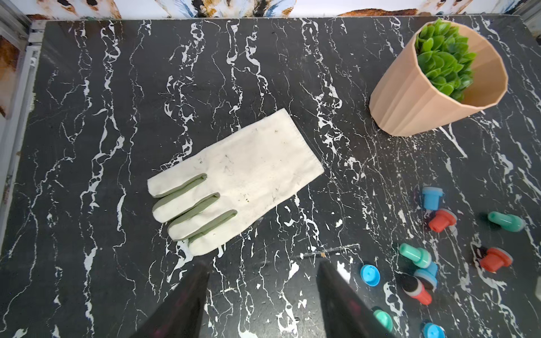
If the two vertical halves of the frame changed places, would the potted plant be found to the right of the centre line?
no
If a spotlight crossed the photo starting at the right edge, would it light the potted plant before or after lighting the centre?
before
Which side of the white gardening glove is the blue cap at (369, 270) on, left or right?
right
From which side of the photo should a sideways-moving cover start so that the white gardening glove stays visible longer than the blue cap at (369, 270), left or right?
right
If the image is revealed gradually from the bottom up, which of the potted plant or the blue cap at (369, 270) appears last?
the potted plant
